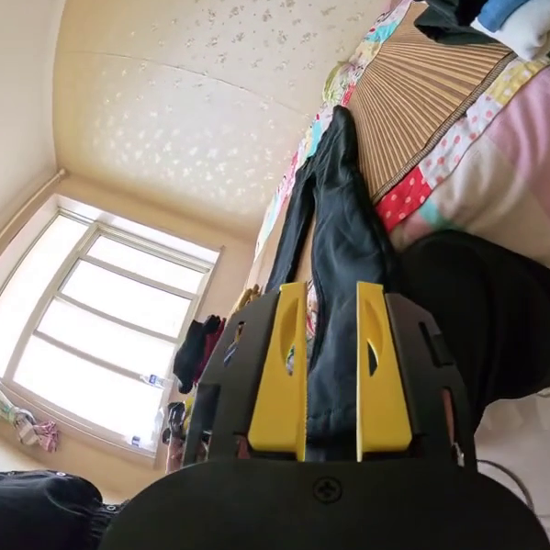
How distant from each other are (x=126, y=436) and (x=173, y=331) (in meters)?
0.888

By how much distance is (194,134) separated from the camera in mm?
1839

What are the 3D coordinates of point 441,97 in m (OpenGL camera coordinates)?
(0.177, 0.210, -0.214)

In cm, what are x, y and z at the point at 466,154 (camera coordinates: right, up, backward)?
(15.7, 10.8, -16.6)

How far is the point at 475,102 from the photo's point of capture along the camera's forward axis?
15.9cm

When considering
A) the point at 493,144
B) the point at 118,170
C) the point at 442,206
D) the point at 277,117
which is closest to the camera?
the point at 493,144

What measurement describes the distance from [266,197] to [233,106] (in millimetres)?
794

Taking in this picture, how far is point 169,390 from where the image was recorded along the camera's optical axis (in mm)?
1635

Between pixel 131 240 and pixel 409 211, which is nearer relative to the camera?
pixel 409 211

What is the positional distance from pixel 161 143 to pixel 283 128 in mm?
1041

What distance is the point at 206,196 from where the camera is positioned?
7.456 feet

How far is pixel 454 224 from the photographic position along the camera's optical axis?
185 mm

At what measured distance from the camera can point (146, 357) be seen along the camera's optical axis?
1.822 meters

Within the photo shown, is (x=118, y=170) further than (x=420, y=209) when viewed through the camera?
Yes

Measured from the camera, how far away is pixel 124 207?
2312mm

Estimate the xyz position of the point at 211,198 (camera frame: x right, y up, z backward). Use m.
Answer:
(-0.587, 0.686, -2.288)

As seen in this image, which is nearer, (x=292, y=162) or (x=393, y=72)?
(x=393, y=72)

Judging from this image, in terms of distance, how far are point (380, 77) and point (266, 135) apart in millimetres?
1406

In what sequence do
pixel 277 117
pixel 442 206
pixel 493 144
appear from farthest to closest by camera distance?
pixel 277 117 > pixel 442 206 > pixel 493 144

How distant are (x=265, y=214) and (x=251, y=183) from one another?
29.0 centimetres

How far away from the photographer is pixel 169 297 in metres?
2.194

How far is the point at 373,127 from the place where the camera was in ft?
1.329

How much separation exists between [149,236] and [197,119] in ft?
3.851
